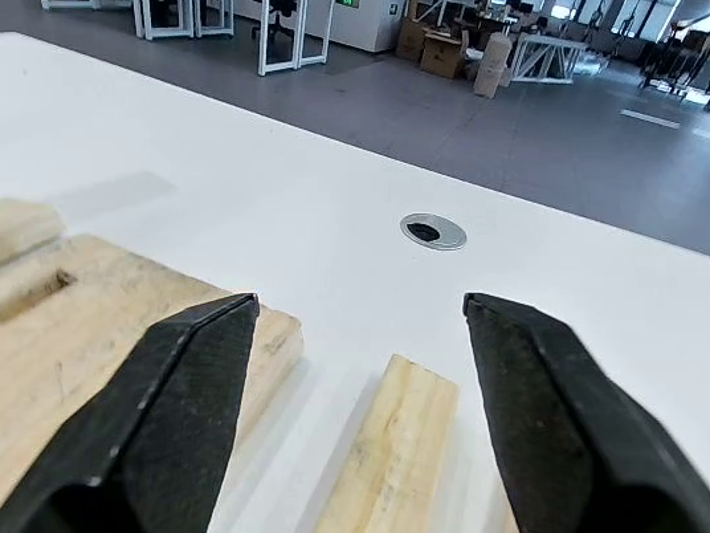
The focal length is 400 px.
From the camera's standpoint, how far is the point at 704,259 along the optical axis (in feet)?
1.253

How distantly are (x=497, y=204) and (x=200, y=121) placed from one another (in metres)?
0.341

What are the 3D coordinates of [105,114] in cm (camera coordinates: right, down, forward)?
(-26.3, -15.9, 43.8)

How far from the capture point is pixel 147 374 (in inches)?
2.48

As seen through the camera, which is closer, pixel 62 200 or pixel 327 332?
pixel 327 332

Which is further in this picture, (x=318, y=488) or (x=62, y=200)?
(x=62, y=200)

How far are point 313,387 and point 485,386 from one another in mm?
127

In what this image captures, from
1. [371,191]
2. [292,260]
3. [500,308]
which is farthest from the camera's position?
[371,191]

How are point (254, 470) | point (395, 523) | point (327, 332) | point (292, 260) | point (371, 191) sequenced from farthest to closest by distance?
point (371, 191) → point (292, 260) → point (327, 332) → point (254, 470) → point (395, 523)

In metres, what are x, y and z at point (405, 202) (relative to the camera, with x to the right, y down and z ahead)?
(0.049, -0.061, 0.386)

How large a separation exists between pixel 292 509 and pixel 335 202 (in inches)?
10.21

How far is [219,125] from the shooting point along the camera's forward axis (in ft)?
1.529

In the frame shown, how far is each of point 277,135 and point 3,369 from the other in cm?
37.2

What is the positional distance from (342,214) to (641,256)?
0.915ft

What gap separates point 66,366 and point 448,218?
0.303 meters

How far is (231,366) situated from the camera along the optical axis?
0.087 metres

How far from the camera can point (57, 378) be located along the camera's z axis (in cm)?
15.5

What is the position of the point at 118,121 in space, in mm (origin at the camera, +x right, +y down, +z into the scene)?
(-245, -150, 431)

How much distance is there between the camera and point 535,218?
40.1 centimetres

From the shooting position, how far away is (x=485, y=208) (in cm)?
40.1

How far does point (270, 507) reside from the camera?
15.3 cm

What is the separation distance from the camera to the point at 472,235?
13.87 inches
